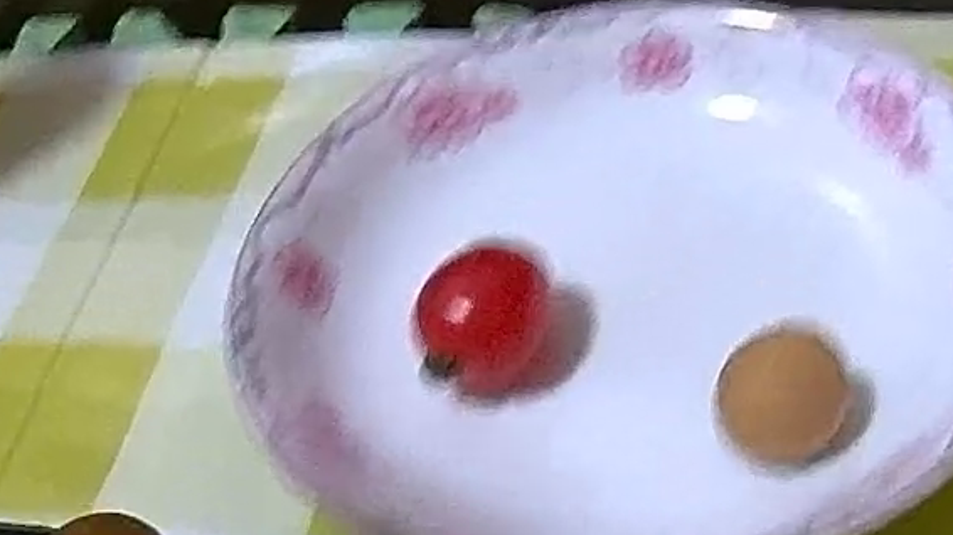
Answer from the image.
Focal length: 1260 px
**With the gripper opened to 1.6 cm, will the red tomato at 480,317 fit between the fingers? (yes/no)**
No.

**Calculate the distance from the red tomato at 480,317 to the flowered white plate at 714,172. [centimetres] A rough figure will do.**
Roughly 9 cm.

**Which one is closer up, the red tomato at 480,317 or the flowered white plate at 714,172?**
The red tomato.

